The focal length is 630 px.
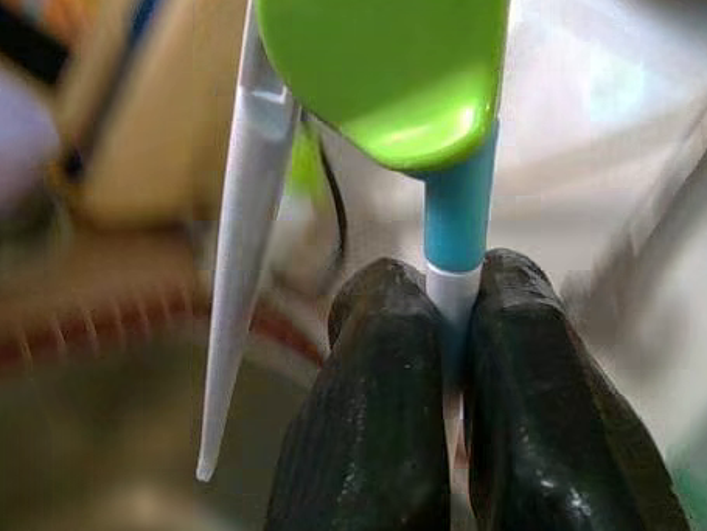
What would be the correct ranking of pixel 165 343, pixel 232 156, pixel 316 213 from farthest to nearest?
pixel 316 213 → pixel 165 343 → pixel 232 156

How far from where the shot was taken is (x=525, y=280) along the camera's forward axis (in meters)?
0.083

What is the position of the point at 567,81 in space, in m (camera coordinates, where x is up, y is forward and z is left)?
(0.123, 0.406, -0.143)

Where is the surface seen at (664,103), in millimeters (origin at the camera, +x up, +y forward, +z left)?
(105, 387, -200)

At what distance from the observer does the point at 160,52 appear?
12.97 inches

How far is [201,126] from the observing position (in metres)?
0.403

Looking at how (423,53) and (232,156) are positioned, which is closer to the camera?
(423,53)

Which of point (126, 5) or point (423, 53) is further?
point (126, 5)

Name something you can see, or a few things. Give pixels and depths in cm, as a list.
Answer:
- utensil [384, 13]: 5.9 cm

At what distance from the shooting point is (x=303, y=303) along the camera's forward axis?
416 millimetres

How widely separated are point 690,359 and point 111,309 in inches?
13.89

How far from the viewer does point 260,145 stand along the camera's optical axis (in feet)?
0.269

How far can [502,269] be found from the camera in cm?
8.6

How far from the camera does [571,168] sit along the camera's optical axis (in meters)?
0.408

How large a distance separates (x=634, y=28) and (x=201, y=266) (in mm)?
317

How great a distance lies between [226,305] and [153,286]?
26.7cm

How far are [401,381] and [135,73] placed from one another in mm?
308

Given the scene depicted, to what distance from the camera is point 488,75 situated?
0.062m
